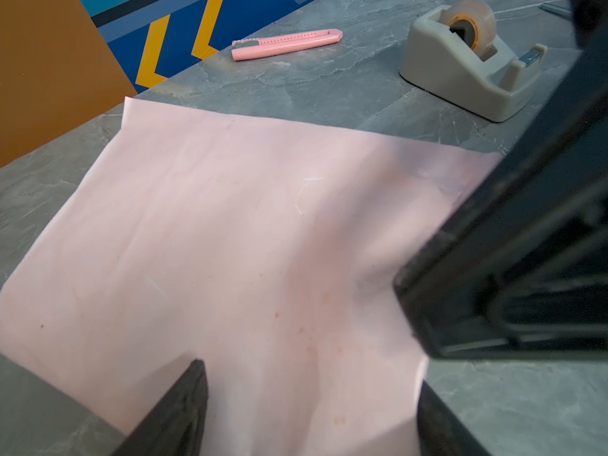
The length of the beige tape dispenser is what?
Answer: In real life, the beige tape dispenser is about 11.7 centimetres long.
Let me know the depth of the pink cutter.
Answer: The range from the camera to the pink cutter is 35.5 centimetres.
